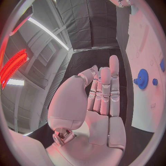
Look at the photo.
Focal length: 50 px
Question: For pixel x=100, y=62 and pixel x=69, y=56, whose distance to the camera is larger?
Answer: pixel x=69, y=56

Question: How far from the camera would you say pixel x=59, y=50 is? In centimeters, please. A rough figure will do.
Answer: 205 cm

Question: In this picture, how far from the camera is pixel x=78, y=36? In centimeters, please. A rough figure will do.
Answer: 99 cm

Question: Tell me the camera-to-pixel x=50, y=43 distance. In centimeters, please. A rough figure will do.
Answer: 152 cm

